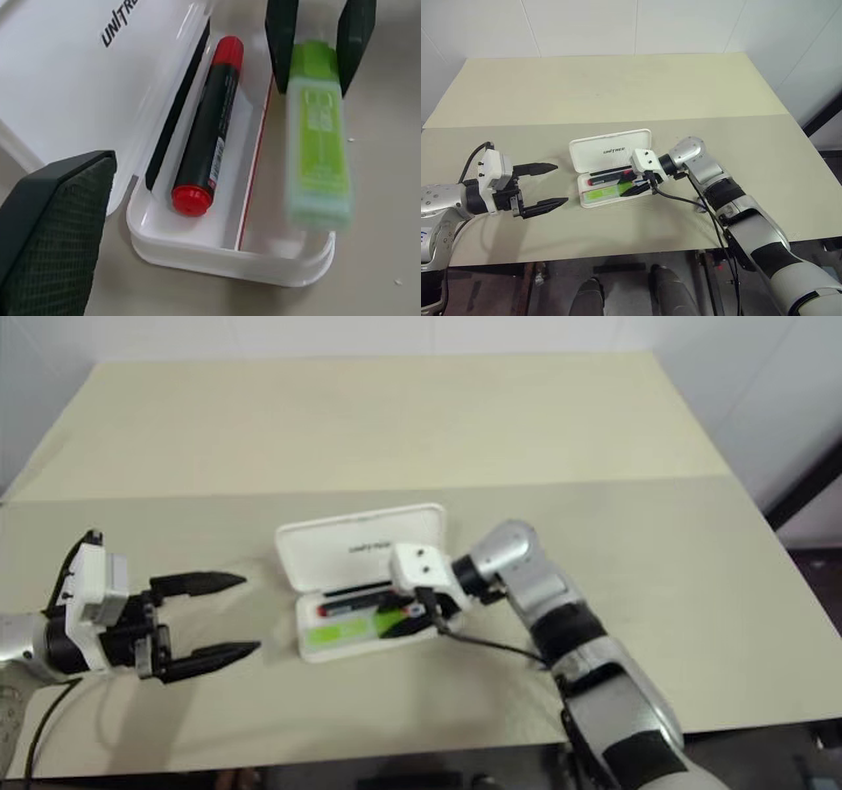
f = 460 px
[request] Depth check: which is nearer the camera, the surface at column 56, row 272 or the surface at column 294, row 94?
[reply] The surface at column 56, row 272
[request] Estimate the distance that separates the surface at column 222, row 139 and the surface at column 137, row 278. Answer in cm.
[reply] 7.6 centimeters
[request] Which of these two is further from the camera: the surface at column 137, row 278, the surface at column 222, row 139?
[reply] The surface at column 222, row 139
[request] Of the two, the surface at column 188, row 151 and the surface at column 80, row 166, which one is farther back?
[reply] The surface at column 188, row 151
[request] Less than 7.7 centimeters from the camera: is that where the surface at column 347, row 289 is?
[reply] No
